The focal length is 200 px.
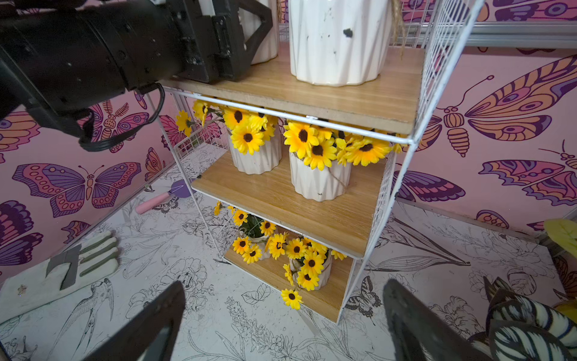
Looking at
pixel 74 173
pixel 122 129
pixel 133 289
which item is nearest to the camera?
pixel 133 289

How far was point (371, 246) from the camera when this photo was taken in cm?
21.4

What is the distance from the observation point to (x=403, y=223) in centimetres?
55.2

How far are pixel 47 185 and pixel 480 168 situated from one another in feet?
3.71

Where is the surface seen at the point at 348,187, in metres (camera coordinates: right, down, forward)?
(0.100, 0.015, 0.313)

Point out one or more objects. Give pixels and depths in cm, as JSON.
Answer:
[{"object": "shelves", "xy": [343, 103], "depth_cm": 15.6}, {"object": "bottom pots", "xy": [312, 266], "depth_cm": 34.1}]

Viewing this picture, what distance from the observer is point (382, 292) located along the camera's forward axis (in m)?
0.44

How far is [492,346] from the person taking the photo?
18.9 centimetres

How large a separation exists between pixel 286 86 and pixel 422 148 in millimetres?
491

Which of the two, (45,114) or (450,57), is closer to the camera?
(450,57)

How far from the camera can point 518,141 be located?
1.400 feet

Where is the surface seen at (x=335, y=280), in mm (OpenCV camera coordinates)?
(115, 214, 450)

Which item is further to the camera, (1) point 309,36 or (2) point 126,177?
(2) point 126,177

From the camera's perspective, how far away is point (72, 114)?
0.475 ft

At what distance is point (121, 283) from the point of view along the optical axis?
0.49m

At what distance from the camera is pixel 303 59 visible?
0.583ft

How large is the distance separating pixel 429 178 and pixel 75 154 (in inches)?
40.14

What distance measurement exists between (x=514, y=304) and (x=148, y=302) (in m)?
0.61
